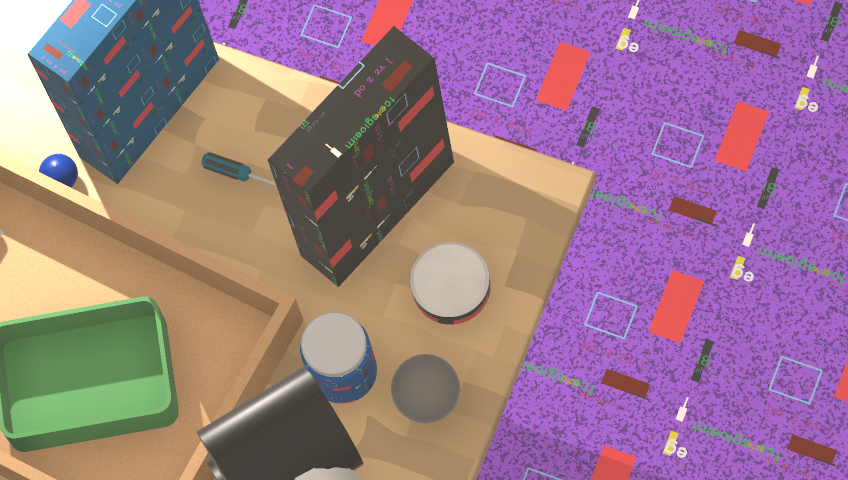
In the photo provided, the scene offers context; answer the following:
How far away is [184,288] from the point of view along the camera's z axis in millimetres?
3326

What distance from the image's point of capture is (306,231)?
3.200 m

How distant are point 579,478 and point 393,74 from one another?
1.109 m

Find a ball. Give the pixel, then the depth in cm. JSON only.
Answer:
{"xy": [60, 169], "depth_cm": 334.2}

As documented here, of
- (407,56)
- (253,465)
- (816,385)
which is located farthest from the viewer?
(816,385)

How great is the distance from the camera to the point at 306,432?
2.669m

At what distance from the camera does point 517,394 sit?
409.0cm

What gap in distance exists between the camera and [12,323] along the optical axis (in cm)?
327.1

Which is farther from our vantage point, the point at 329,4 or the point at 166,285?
the point at 329,4

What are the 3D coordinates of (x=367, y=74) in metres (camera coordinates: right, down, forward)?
(-0.057, -0.166, 3.077)

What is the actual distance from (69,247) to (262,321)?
23.3cm

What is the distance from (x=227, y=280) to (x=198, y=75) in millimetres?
263

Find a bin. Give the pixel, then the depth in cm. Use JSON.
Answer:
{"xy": [86, 374], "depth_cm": 329.9}

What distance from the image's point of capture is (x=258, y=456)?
2663 millimetres

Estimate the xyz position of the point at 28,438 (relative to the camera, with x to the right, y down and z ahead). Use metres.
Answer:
(-0.418, 0.210, 3.235)

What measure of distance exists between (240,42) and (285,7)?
81 mm

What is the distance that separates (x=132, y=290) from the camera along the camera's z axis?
333.0cm

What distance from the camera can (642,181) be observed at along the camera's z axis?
4.177 meters

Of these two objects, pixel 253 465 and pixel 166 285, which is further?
pixel 166 285
